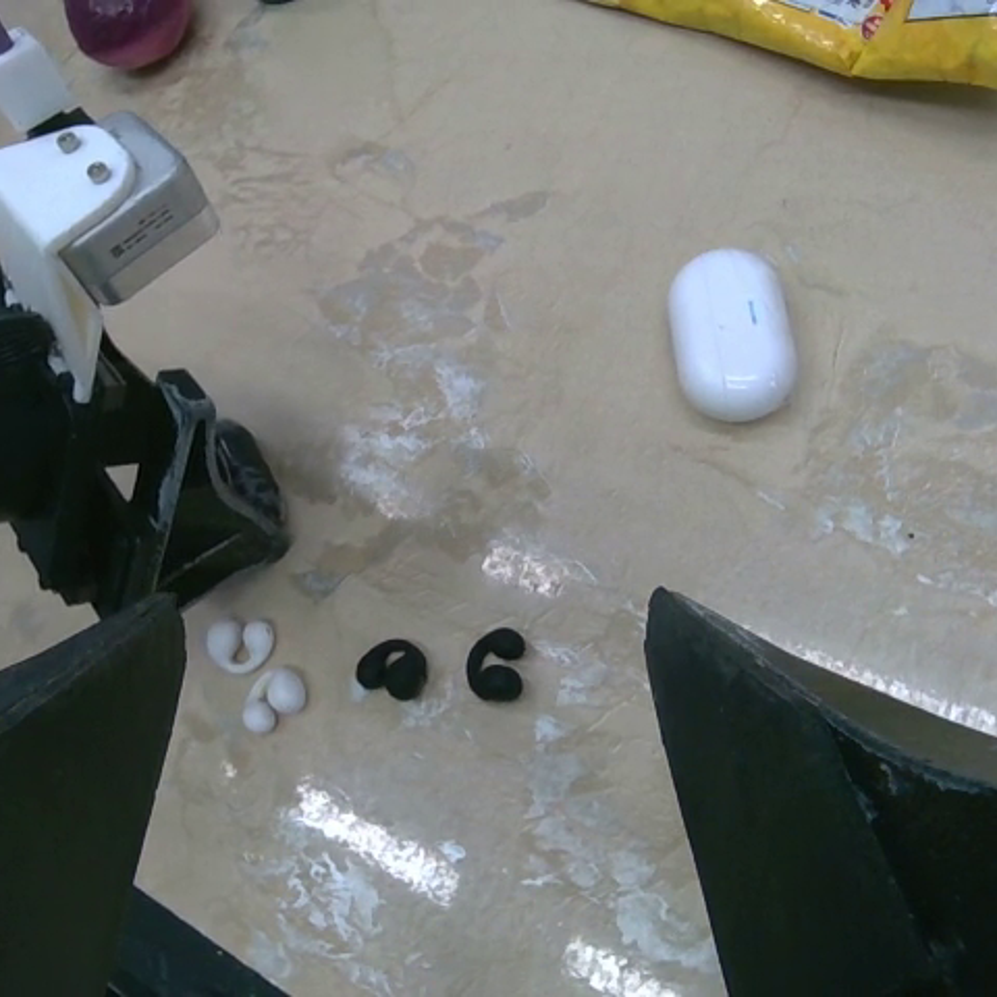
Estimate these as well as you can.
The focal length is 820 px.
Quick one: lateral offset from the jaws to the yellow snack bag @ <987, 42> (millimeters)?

right: 187

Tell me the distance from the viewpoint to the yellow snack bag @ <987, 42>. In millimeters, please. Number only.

264

